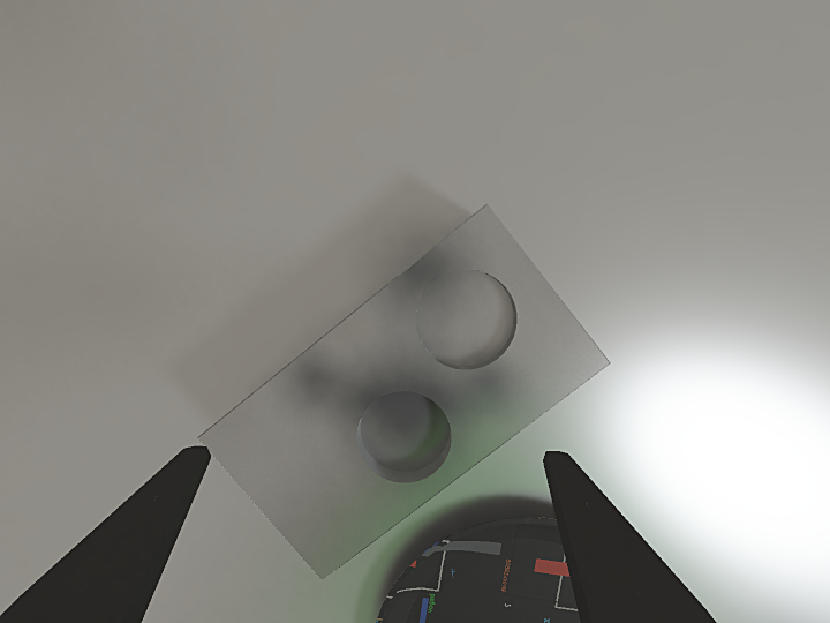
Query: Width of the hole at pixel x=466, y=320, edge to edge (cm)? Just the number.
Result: 4
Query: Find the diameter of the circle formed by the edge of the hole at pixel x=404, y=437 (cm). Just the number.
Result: 3
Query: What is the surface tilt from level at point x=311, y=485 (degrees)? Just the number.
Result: 0
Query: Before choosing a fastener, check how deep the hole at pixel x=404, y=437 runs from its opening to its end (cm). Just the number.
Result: 1
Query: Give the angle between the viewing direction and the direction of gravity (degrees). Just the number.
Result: 6
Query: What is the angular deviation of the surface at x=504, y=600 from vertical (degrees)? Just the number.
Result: 90
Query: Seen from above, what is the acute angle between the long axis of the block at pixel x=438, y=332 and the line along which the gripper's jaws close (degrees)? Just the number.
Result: 39
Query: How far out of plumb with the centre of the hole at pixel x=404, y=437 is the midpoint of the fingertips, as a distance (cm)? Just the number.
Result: 2
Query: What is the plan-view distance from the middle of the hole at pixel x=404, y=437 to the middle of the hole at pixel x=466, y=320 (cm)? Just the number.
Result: 5
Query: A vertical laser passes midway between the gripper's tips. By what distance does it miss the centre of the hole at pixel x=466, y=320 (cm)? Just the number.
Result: 4
